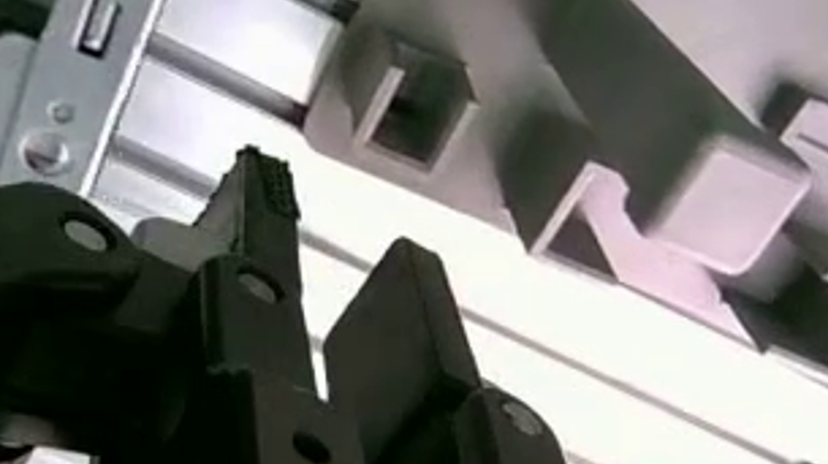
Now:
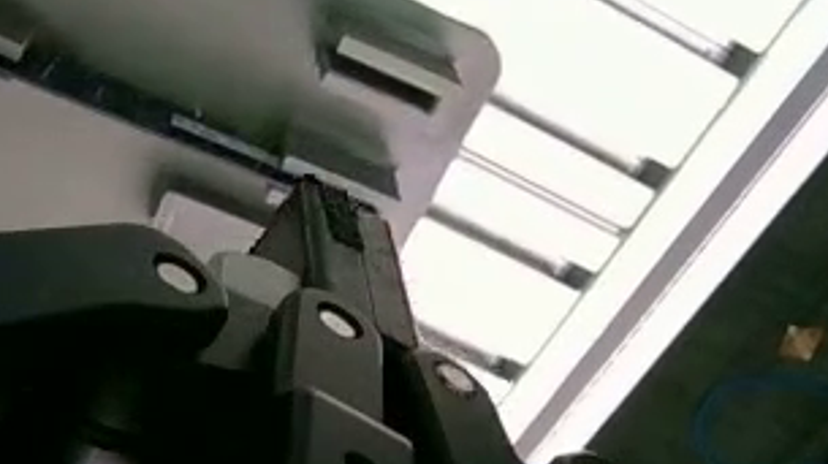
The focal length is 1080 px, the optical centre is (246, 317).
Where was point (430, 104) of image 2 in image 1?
out of view
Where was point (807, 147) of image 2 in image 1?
out of view
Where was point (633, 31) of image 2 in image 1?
out of view
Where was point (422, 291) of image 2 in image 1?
out of view
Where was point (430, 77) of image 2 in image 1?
out of view
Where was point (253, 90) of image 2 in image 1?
out of view
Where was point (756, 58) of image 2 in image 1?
out of view
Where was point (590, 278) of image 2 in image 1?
out of view
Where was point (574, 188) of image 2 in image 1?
out of view
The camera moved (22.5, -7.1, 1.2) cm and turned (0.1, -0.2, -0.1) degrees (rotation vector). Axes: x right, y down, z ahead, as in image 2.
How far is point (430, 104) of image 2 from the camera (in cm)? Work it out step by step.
Match in image 1: out of view, so can't triangulate
Depth by eye: about 28.4 cm
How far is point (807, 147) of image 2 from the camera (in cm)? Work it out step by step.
Match in image 1: out of view, so can't triangulate
Depth by eye: about 31.4 cm
